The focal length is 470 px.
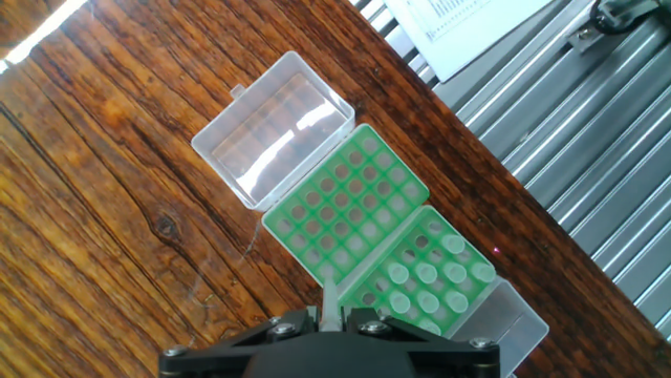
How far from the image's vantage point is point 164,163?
1.697 ft

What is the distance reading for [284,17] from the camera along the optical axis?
527 millimetres

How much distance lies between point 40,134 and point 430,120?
424 millimetres

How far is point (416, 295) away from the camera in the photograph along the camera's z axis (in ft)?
1.30

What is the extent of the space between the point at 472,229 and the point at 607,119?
0.687 ft

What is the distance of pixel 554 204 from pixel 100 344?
53.4 cm

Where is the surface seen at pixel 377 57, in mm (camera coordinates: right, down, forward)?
(45, -144, 536)

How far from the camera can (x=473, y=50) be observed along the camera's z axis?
0.55 meters

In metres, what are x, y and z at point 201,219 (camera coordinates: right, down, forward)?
(-0.150, 0.039, 0.522)

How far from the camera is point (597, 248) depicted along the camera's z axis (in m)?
0.56

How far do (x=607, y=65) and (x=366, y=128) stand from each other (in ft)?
1.15

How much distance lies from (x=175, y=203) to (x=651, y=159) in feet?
1.83

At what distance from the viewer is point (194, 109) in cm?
51.9

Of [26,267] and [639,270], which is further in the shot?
[639,270]

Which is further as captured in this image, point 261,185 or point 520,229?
point 520,229

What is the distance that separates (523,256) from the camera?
0.55m

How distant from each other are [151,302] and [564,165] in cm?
49.5

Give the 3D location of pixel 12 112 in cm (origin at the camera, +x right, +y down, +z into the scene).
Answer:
(-34.5, -7.6, 50.3)

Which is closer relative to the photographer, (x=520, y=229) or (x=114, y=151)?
(x=114, y=151)

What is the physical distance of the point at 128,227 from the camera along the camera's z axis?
51.6 cm

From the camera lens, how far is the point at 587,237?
0.56 meters
